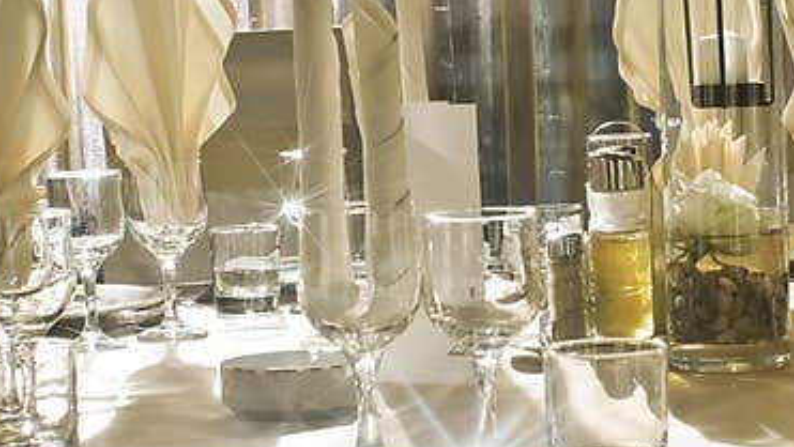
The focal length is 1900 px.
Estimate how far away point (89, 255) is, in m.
1.691
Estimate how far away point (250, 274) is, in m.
1.912
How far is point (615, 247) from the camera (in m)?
1.490
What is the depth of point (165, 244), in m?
1.803
